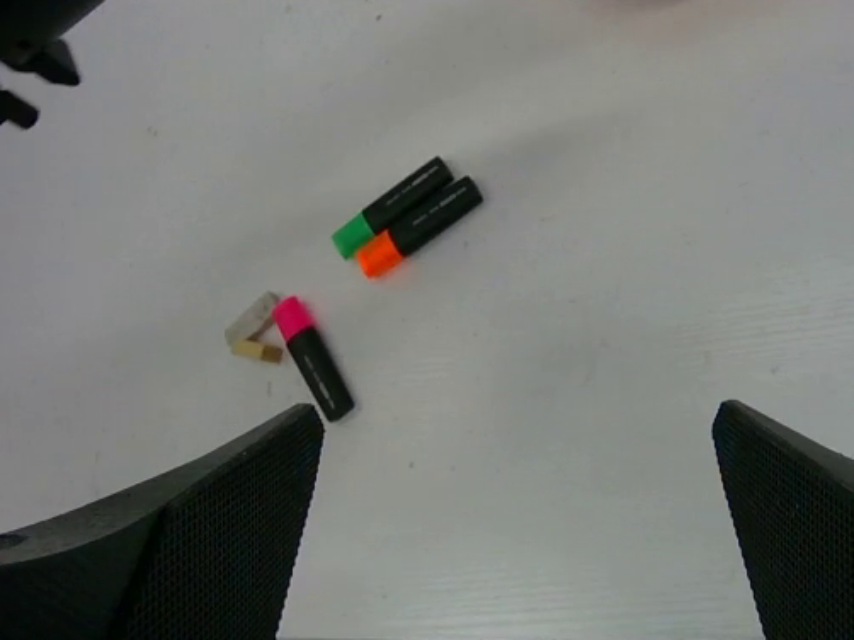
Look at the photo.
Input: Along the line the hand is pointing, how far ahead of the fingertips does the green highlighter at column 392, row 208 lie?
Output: 12.0 in
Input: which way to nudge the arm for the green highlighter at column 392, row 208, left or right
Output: left
